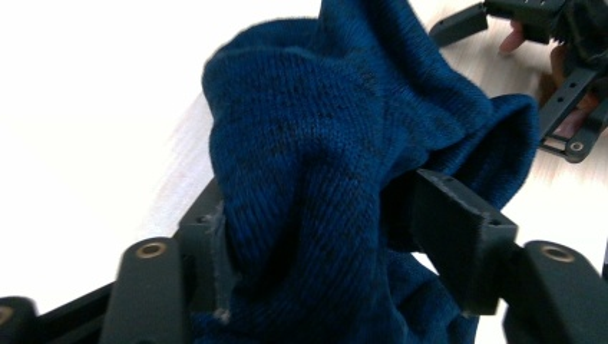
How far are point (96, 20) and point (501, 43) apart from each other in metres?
0.322

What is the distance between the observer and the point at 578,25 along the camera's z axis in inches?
7.24

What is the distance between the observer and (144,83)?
8.77 inches

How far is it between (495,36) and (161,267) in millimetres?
322

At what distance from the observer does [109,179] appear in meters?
0.199

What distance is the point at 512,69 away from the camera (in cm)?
26.5

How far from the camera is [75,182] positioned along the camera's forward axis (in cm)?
19.6

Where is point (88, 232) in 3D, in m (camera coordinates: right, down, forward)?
(-0.131, 0.037, 0.187)

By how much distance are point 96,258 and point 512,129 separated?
230 mm

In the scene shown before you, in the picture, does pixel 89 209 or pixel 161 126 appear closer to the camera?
pixel 89 209

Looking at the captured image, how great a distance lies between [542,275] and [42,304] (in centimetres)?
23.1

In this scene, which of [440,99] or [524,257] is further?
[440,99]

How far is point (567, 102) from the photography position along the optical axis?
180mm

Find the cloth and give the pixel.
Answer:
[344,92]

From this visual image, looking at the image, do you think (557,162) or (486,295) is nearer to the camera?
(486,295)

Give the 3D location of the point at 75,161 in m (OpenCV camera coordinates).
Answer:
(-0.148, -0.007, 0.200)

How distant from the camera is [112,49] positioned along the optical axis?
0.229m

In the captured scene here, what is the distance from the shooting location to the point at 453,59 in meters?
0.262
